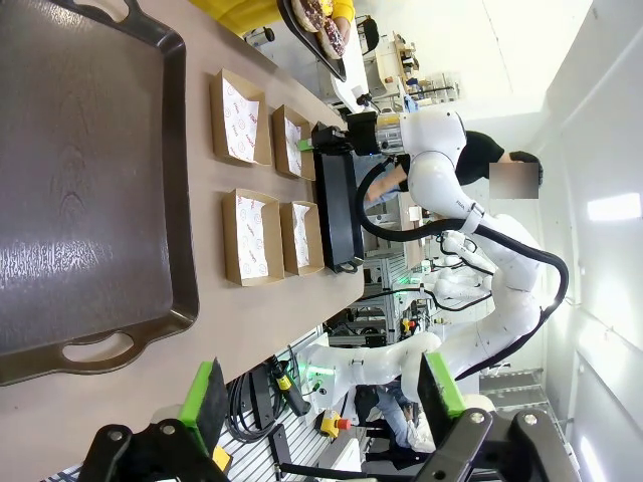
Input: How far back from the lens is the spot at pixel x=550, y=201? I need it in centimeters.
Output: ~367.3 cm.
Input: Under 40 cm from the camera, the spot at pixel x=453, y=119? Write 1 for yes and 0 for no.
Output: 0
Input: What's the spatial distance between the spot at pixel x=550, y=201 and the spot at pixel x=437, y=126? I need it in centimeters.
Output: ~390.4 cm.
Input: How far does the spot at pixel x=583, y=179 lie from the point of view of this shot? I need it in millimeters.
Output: ~2645 mm.
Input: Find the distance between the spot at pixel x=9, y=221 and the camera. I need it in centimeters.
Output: ~22.6 cm.
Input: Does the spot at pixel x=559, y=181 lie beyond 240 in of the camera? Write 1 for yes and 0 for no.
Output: 0
